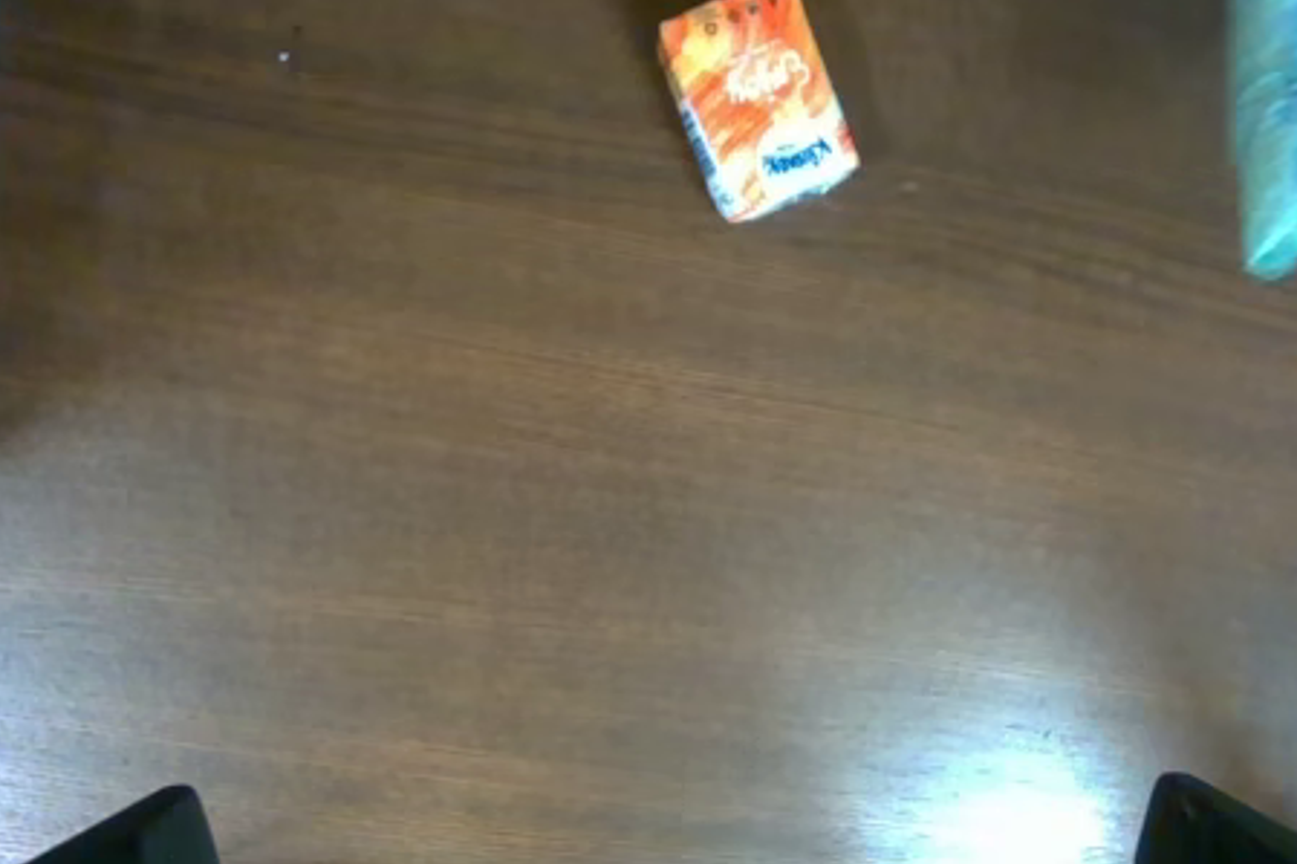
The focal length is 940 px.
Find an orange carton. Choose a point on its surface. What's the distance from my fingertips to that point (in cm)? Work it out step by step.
Where the fingertips would meet: at (674, 833), depth ≈ 9.5 cm
Orange carton: at (743, 62), depth ≈ 34.0 cm
Ahead = object depth − fingertip depth = 34.0 − 9.5 = 24.5 cm
Right of the fingertips ≈ 2.3 cm
Down from the fingertips ≈ -19.3 cm
Straight-line distance = √(ahead² + right² + down²) = √(24.5² + 2.3² + (-19.3)²) = 31.3 cm
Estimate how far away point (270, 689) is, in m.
0.370
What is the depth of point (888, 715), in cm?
41.2
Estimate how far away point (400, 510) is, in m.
0.369
